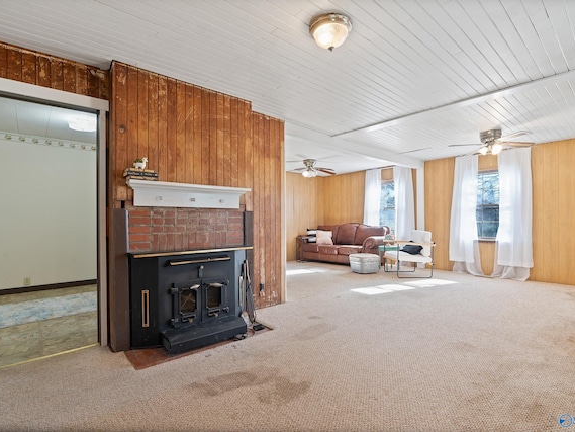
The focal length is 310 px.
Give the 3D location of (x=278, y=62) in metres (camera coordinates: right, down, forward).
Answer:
(-0.08, -1.36, 2.70)

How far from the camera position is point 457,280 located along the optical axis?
559 cm

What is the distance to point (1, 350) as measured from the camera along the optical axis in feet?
8.63

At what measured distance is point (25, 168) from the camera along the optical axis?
4.81 metres

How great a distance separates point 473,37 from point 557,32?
22.8 inches

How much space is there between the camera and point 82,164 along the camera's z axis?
17.4 ft

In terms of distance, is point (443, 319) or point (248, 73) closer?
point (248, 73)

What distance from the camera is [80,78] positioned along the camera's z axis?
2.67 m

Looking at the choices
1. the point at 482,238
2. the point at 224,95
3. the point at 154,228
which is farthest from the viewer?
the point at 482,238

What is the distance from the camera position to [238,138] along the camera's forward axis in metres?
3.52

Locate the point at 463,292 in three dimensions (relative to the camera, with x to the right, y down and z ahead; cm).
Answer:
(267, 117, 466)

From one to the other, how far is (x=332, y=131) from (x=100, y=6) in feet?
11.3

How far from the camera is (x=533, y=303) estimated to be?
4088 mm

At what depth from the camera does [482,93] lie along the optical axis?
333 cm

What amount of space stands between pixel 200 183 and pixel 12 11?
1785 millimetres

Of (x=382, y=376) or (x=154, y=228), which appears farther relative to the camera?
(x=154, y=228)

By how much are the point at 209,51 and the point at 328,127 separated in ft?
8.21

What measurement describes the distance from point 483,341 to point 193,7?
355cm

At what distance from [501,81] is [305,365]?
10.7 ft

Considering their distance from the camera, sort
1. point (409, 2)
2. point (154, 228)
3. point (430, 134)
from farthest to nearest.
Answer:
point (430, 134), point (154, 228), point (409, 2)

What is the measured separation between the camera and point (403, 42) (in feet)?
7.92

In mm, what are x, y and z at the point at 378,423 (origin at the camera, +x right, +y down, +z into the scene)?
(492, 1122, 1661)

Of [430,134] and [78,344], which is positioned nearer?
[78,344]
